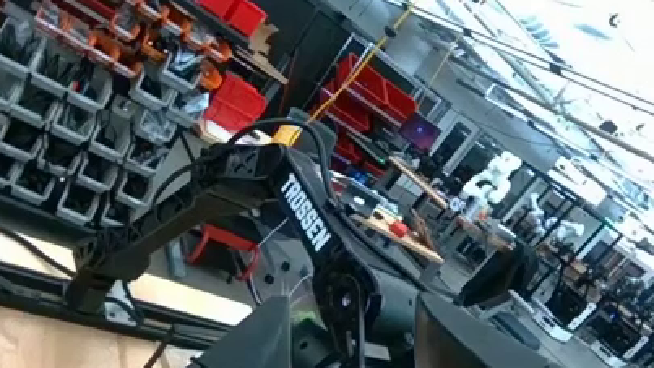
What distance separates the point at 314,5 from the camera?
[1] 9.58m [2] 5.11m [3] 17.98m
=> [2]
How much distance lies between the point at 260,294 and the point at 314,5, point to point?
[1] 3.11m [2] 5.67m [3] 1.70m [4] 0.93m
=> [1]
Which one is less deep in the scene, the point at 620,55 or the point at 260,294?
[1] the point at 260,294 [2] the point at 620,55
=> [1]
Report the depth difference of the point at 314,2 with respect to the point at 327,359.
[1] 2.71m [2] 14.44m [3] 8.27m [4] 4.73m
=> [4]
